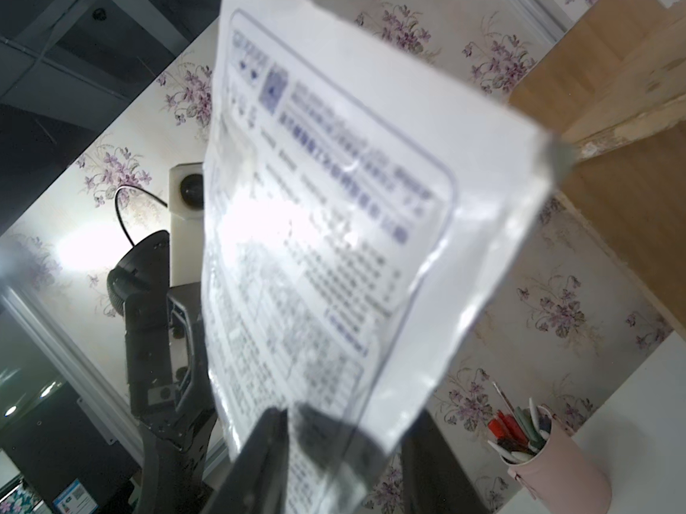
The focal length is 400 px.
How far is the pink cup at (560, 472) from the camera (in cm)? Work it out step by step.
Physical size ≈ 8.4 cm
Edges: (536, 497), (581, 452)
Apparent size = √((581 - 536)² + (497 - 452)²) = 64 px
Depth = focal length × physical size / apparent size = 400 × 8.4 / 64 = 52.5 cm
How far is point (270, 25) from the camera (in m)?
0.097
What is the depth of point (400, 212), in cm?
7.1
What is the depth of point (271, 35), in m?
0.097
